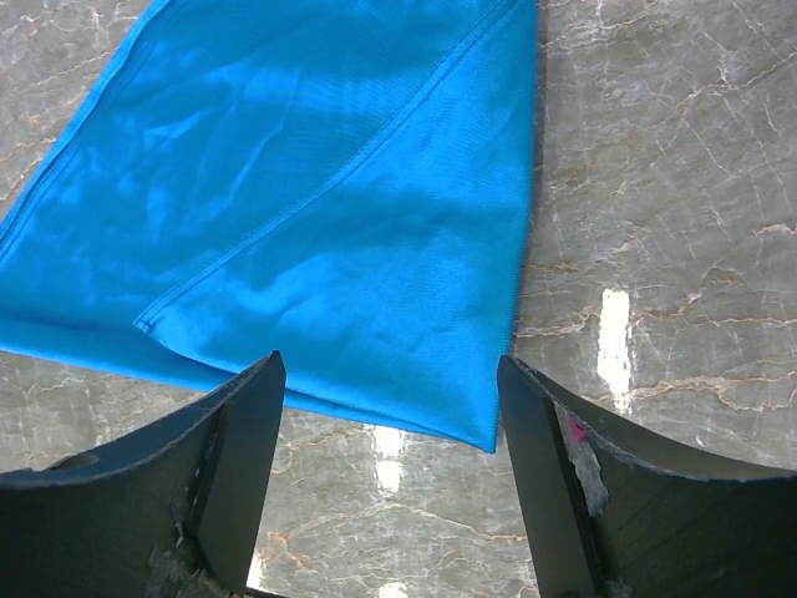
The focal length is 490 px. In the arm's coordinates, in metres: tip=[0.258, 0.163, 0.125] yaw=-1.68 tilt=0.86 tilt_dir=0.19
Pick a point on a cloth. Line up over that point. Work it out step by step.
Cloth: pixel (294, 180)
Where the gripper would land: (458, 328)
Gap right in the picture ≈ -0.094 m
Gap up in the picture ≈ 0.081 m
Picture right, in the arm's axes = (cos(yaw), sin(yaw)) = (cos(-1.68), sin(-1.68)) = (-0.109, -0.994)
Picture up, in the arm's axes = (-sin(yaw), cos(yaw)) = (0.994, -0.109)
Move = gap right * picture right + gap up * picture up = -0.094 * (-0.109, -0.994) + 0.081 * (0.994, -0.109) = (0.091, 0.085) m
Target = tip + move = (0.258, 0.163) + (0.091, 0.085) = (0.349, 0.248) m
Distance to move = sqrt(0.091^2 + 0.085^2) = 0.125 m
Lined up before moving (within 0.02 m)? 0.125 >= 0.02, so no
